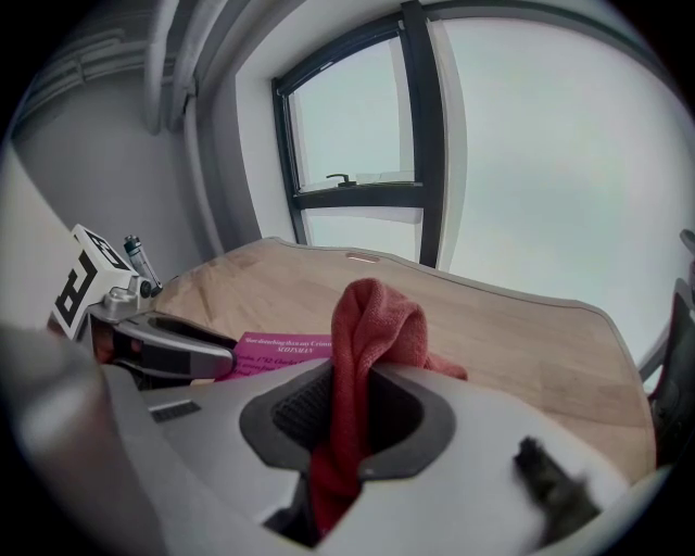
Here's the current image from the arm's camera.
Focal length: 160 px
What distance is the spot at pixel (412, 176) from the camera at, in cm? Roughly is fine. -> The depth is 61 centimeters.
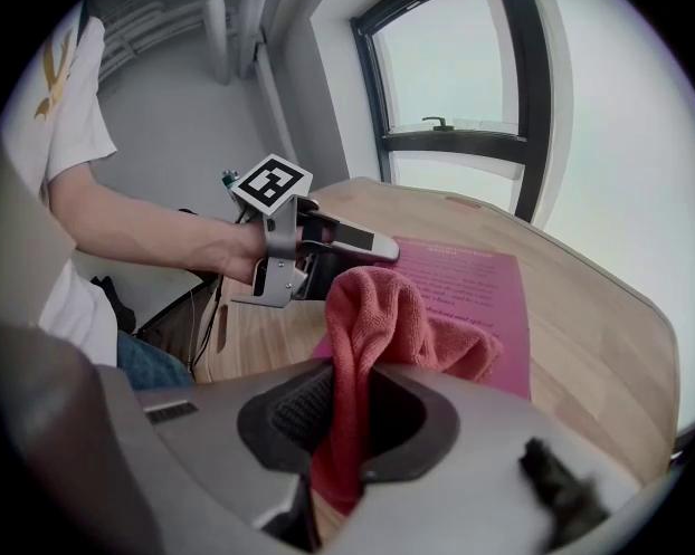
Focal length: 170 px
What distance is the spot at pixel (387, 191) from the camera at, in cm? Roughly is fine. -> The depth is 59 centimeters.
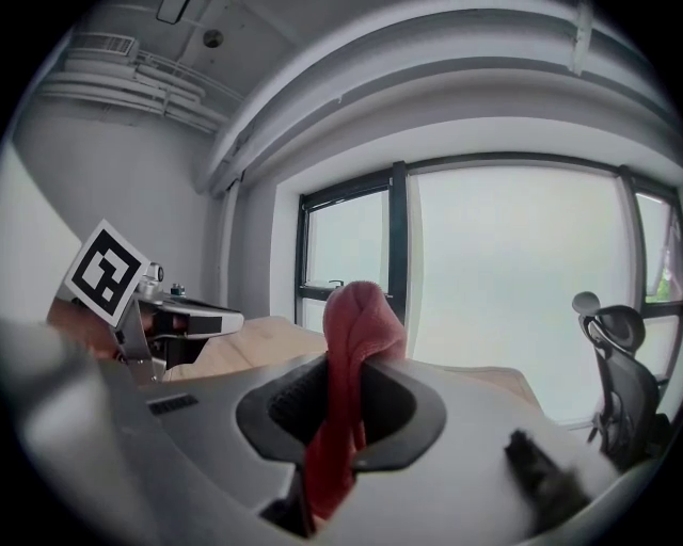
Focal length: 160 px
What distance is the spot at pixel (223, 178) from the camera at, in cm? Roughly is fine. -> The depth is 127 centimeters.
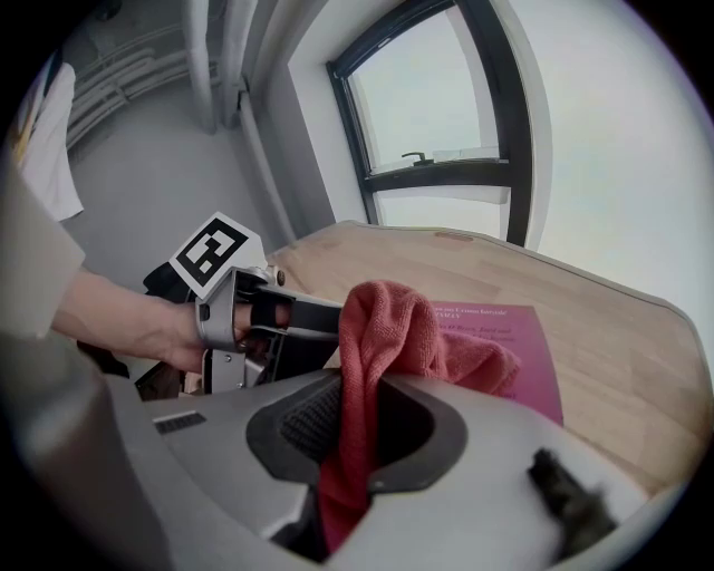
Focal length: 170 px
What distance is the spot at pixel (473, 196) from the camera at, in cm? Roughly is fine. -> The depth is 62 centimeters.
